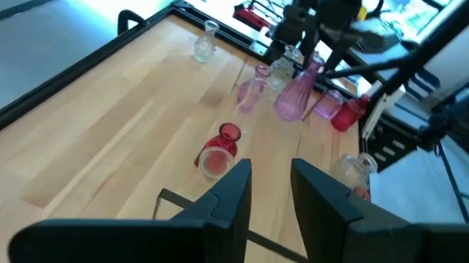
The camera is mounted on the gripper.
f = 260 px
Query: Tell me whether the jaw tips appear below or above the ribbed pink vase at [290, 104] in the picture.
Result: Below
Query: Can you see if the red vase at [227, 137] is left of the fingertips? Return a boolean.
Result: True
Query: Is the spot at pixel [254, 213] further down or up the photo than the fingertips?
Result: Down
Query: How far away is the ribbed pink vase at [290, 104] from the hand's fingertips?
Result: 443 millimeters
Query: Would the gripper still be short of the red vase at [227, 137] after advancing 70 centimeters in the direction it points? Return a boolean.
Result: False
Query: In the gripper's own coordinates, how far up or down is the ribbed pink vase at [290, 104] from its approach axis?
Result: Down by 91 millimeters
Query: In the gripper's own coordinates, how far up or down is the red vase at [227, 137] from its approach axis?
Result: Down by 106 millimeters
